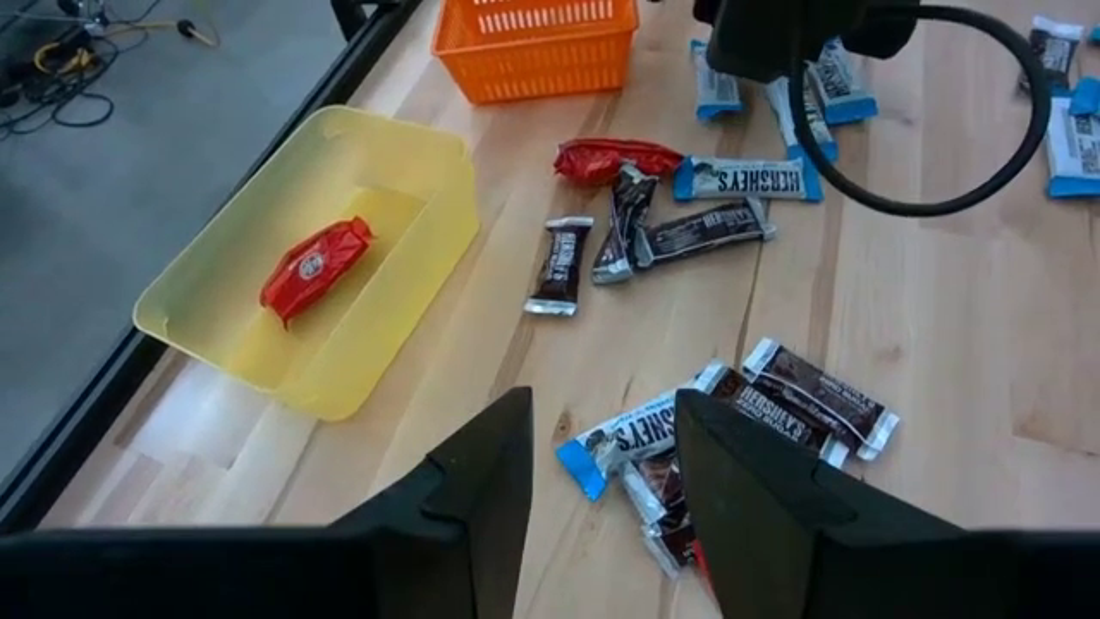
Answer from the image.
1. Reading the objects left to right like words in a sentence, does the red wrapper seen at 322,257 come before or after the dark brown candy bar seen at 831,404?
before
2. If you moved each item into the custom-cut foam slot meant for the other, which would drop in easily, the yellow tray seen at 368,165 or the red wrapper?
the red wrapper
3. Which way must the camera pan, left or right, for the red wrapper to arrive at the middle of the frame?
left
4. Compared with the yellow tray seen at 368,165, is the red wrapper the object that calls for a narrower grip from the robot hand?
yes
5. Would a gripper entering from the right border of the photo reach the dark brown candy bar sooner than one entering from the left border?
yes
